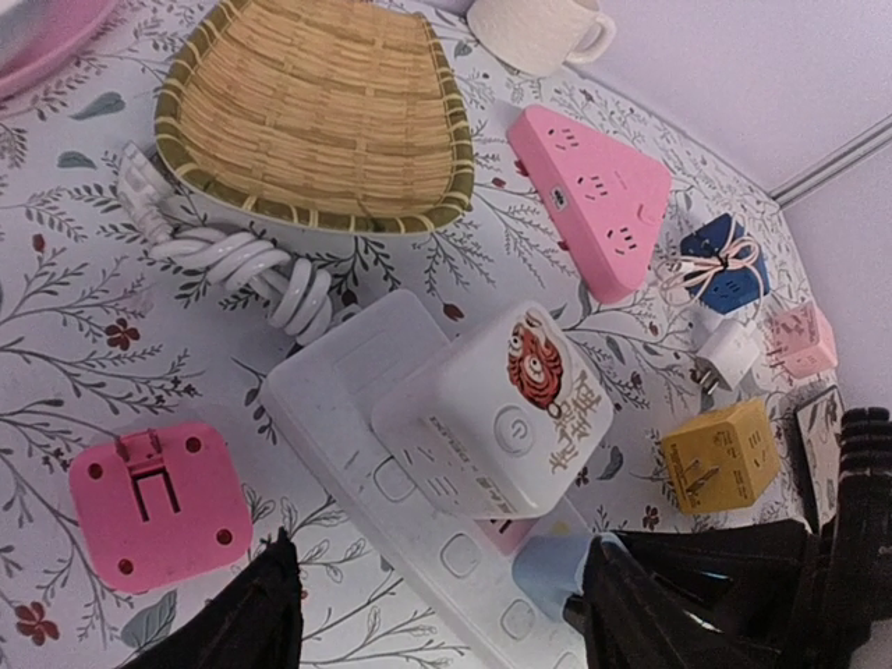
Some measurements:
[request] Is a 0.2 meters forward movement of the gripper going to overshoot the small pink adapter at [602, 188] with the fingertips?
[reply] no
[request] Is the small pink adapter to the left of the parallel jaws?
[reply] no
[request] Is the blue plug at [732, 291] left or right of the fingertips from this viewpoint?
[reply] right
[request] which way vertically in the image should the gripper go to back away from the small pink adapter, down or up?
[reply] down
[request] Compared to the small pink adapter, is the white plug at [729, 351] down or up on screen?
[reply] down
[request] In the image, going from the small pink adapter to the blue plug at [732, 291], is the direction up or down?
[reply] down
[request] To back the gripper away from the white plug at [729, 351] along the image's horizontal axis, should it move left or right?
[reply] left
